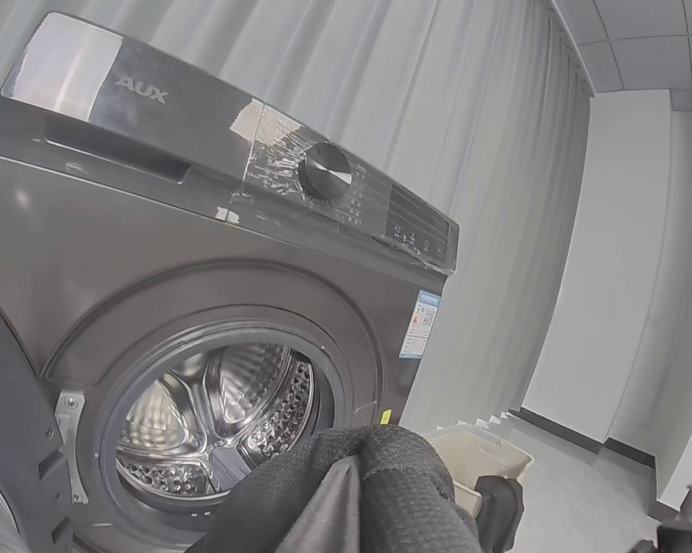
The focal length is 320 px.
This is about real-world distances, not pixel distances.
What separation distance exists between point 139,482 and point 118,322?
25.9 cm

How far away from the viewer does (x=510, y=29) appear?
1.395m

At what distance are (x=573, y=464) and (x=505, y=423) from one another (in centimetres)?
60.6

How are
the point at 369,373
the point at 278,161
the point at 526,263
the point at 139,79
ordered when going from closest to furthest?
1. the point at 139,79
2. the point at 278,161
3. the point at 369,373
4. the point at 526,263

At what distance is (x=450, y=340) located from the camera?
1.435 metres

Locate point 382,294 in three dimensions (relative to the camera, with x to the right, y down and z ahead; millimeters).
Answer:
(48, 23, 424)

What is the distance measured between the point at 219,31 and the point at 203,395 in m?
0.847

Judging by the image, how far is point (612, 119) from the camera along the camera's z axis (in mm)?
2158

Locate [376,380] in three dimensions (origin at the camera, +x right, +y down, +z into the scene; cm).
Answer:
(4.6, 15.6, 46.6)

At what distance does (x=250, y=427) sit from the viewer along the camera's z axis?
634 mm

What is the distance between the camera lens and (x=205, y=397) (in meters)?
0.589

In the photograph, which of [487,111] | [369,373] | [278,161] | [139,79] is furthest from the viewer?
[487,111]

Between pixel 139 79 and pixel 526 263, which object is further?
pixel 526 263

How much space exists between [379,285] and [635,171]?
293.5 centimetres

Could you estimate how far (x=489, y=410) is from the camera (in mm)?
1906

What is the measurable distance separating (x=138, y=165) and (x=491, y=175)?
1514 mm

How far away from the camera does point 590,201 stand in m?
2.221

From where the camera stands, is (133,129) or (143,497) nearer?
(133,129)

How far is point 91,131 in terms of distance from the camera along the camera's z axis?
0.633 feet

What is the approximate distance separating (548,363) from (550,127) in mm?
1773

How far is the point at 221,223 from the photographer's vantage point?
0.275 m

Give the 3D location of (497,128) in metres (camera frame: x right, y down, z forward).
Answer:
(0.736, -0.738, 1.395)

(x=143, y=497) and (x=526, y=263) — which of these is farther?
(x=526, y=263)
